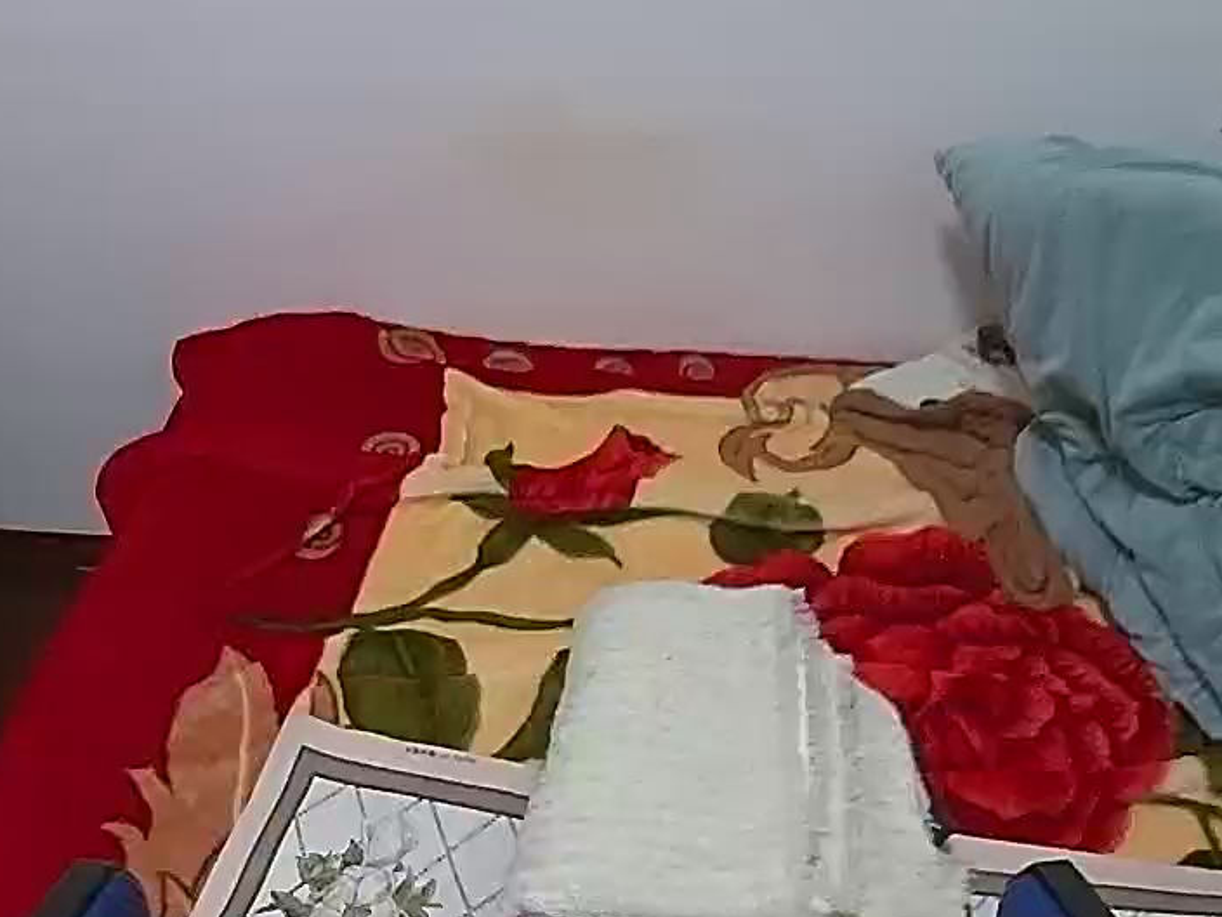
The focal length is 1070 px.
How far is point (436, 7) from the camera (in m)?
1.05
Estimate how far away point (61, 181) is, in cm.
124.1
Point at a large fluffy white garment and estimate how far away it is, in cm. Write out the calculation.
Location: (728, 789)
Edges: (551, 739), (921, 795)
Span in the image = sqrt((921 - 551)**2 + (795 - 739)**2) = 374 px
Actual span ~ 25.2 cm
Depth = focal length * actual span / span in the image = 1070 * 25.2 / 374 = 72.1 cm
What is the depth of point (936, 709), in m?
0.87
